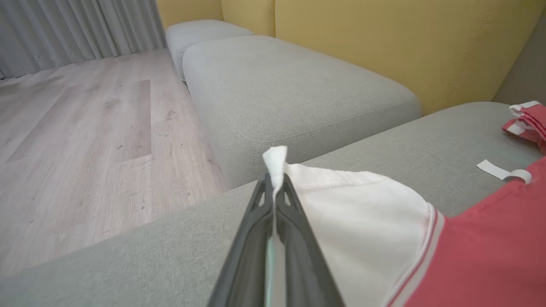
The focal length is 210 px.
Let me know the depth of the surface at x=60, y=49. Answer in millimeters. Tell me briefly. Its depth is about 2346mm.
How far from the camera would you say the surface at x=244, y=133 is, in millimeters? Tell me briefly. It's about 460mm away.
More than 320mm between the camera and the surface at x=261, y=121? Yep
